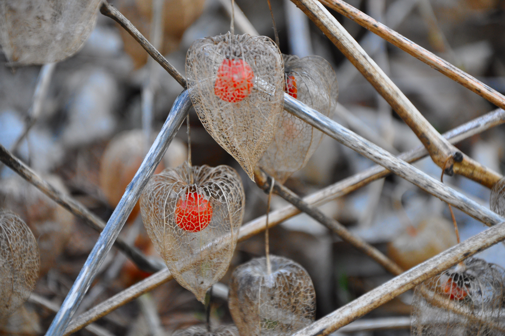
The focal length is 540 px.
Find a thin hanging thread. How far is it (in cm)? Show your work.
Position in the image: (266, 230)
Edges: (266, 273), (271, 177)
Span in pixels = √((271 - 266)² + (273 - 177)²) = 96 px
True span ≈ 3.5 cm
Depth = focal length × true span / span in pixels = 540 × 3.5 / 96 = 19.7 cm
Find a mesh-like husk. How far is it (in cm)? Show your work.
Position in the image: (244, 98)
Edges: (224, 34), (252, 178)
Span in pixels = √((252 - 224)² + (178 - 34)²) = 147 px
True span ≈ 4.3 cm
Depth = focal length × true span / span in pixels = 540 × 4.3 / 147 = 15.8 cm
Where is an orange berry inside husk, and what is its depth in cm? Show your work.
Position in the image: (234, 80)
Edges: (228, 101), (240, 58)
Span in pixels = √((240 - 228)² + (101 - 58)²) = 45 px
True span ≈ 1.3 cm
Depth = focal length × true span / span in pixels = 540 × 1.3 / 45 = 15.6 cm
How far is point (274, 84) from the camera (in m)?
0.159
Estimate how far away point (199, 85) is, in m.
0.158
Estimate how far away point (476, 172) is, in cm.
20.0
